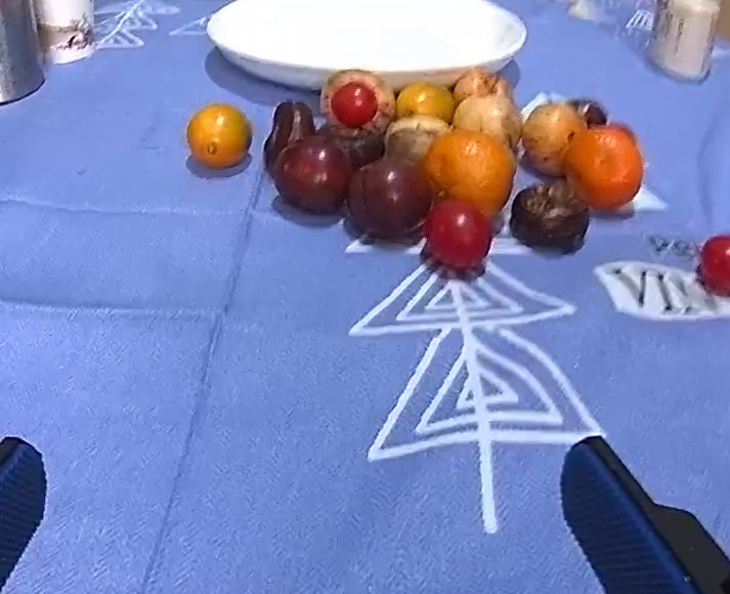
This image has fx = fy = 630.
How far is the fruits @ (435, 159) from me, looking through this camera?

305 mm, roughly.

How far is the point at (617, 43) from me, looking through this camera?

593 mm, roughly.

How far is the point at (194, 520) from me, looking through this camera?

185 mm, roughly.

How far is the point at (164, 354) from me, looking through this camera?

238 mm, roughly.

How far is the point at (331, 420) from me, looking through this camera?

220 mm, roughly.

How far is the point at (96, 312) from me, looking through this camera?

252 mm, roughly.

